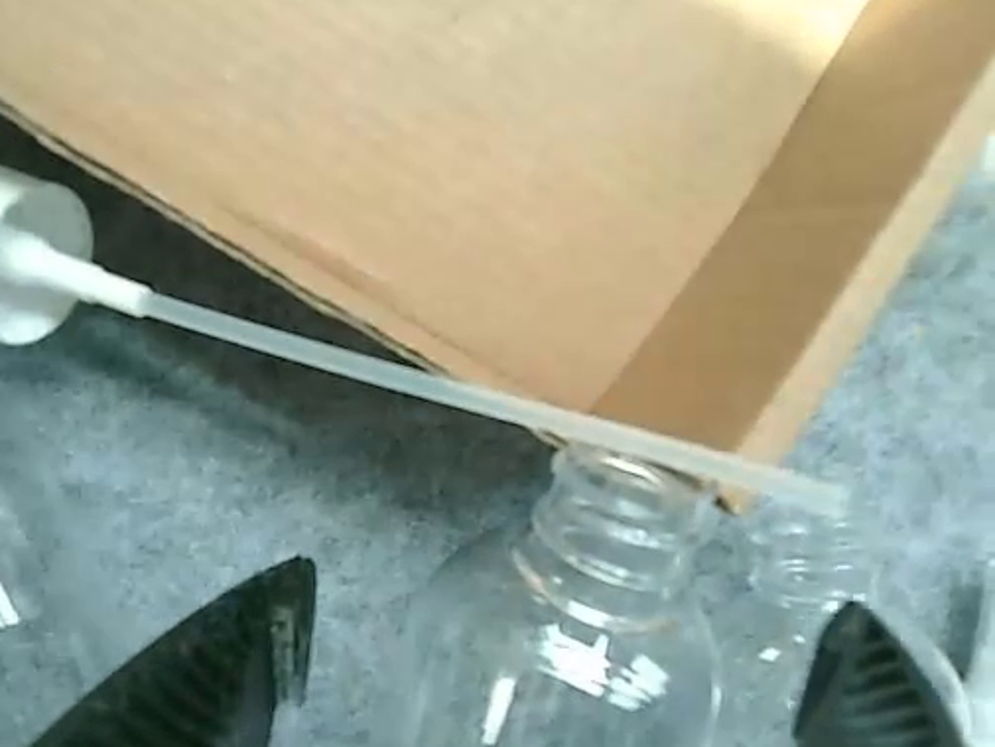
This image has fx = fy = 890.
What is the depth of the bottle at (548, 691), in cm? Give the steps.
Actual size ≈ 5.9 cm
Edges: (402, 651), (710, 737)
Size in pixels = sqrt((710 - 402)^2 + (737 - 651)^2) = 320 px
Distance = focal length * actual size / size in pixels = 890 * 5.9 / 320 = 16.4 cm
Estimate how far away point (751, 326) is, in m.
0.126
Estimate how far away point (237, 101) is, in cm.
14.2
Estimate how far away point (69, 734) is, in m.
0.088
